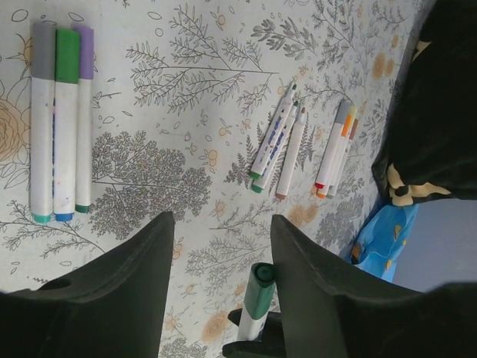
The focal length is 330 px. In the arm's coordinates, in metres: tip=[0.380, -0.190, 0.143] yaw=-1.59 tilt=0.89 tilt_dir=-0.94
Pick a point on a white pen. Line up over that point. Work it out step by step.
White pen: pixel (298, 126)
Spot straight below the gripper: (95, 152)
Offset right in the image: about 0.234 m
Offset up in the image: about -0.019 m (as if seen from straight overhead; perspective puts the point's pixel above the landing spot)
Image right, in the arm's axes = (cos(yaw), sin(yaw)) = (cos(-1.59), sin(-1.59)) = (-0.019, -1.000)
Image up, in the arm's axes = (-sin(yaw), cos(yaw)) = (1.000, -0.019)
Move = offset right * image right + offset up * image up = 0.234 * (-0.019, -1.000) + (-0.019) * (1.000, -0.019) = (-0.023, -0.234) m
New position = tip + move = (0.380, -0.190) + (-0.023, -0.234) = (0.357, -0.424) m
Length of the move = sqrt((-0.023)^2 + (-0.234)^2) = 0.235 m
Already lined up (within 0.02 m)? 0.235 >= 0.02, so no
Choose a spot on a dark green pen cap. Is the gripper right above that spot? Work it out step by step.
Dark green pen cap: pixel (257, 299)
Spot straight below the gripper: (95, 152)
Offset right in the image: about -0.003 m
Offset up in the image: about -0.029 m
Image right, in the arm's axes = (cos(yaw), sin(yaw)) = (cos(-1.59), sin(-1.59)) = (-0.019, -1.000)
Image up, in the arm's axes = (-sin(yaw), cos(yaw)) = (1.000, -0.019)
Move = offset right * image right + offset up * image up = -0.003 * (-0.019, -1.000) + (-0.029) * (1.000, -0.019) = (-0.029, 0.004) m
New position = tip + move = (0.380, -0.190) + (-0.029, 0.004) = (0.351, -0.186) m
Length of the move = sqrt((-0.029)^2 + 0.004^2) = 0.029 m
Lined up (within 0.02 m)? 0.029 >= 0.02, so no
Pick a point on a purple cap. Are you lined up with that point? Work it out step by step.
Purple cap: pixel (83, 29)
Spot straight below the gripper: (95, 152)
Offset right in the image: about 0.000 m
Offset up in the image: about 0.080 m
Image right, in the arm's axes = (cos(yaw), sin(yaw)) = (cos(-1.59), sin(-1.59)) = (-0.019, -1.000)
Image up, in the arm's axes = (-sin(yaw), cos(yaw)) = (1.000, -0.019)
Move = offset right * image right + offset up * image up = 0.000 * (-0.019, -1.000) + 0.080 * (1.000, -0.019) = (0.080, -0.002) m
New position = tip + move = (0.380, -0.190) + (0.080, -0.002) = (0.460, -0.192) m
Length of the move = sqrt(0.080^2 + (-0.002)^2) = 0.080 m
Lined up (within 0.02 m)? 0.080 >= 0.02, so no
